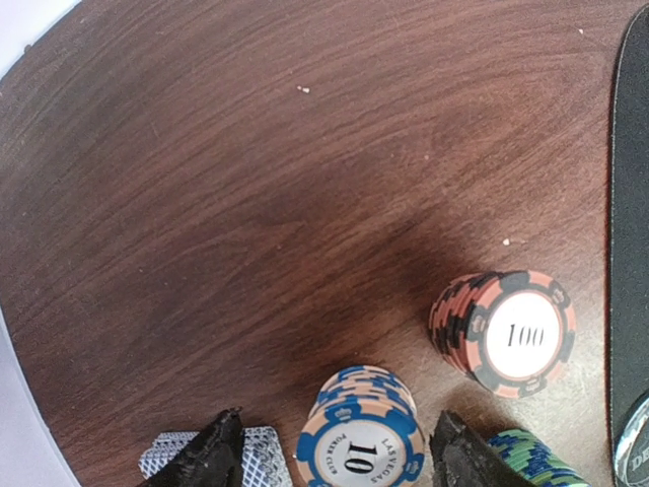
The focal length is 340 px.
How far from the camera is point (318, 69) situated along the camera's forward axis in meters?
0.142

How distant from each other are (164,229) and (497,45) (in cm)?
18.5

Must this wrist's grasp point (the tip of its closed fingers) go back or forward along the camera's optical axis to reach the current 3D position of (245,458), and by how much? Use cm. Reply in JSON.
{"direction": "forward", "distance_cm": 2.4}

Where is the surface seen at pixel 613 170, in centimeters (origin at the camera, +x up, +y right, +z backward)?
(4.1, 13.9, -12.8)

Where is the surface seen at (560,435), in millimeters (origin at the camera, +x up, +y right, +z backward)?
(-88, 110, -125)

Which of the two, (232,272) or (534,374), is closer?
(534,374)

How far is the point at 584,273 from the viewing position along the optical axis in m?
0.129

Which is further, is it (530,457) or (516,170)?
(516,170)

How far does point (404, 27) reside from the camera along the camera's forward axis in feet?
0.461

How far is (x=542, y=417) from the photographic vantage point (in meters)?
0.126

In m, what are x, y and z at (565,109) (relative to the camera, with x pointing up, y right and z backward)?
(0.072, 0.115, -0.133)

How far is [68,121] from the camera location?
15.1cm

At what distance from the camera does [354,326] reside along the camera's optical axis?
13.4 cm

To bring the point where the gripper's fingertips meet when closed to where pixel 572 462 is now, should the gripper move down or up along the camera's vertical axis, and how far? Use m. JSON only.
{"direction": "down", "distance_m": 0.053}

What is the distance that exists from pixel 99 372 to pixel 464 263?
18.4 cm

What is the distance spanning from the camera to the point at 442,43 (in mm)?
139

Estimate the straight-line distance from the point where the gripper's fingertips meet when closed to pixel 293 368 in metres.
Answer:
0.046

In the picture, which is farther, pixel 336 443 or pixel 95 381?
pixel 95 381

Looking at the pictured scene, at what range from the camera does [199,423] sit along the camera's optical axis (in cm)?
13.6

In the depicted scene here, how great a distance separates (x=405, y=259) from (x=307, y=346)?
5.3 cm

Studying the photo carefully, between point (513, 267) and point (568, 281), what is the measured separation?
0.100 feet

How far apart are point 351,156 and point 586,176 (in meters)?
0.115

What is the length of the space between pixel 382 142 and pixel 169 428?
164mm

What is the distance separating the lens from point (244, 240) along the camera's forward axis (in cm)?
13.9

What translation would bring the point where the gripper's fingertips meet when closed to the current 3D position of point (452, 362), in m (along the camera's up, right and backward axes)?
(0.015, 0.041, -0.019)
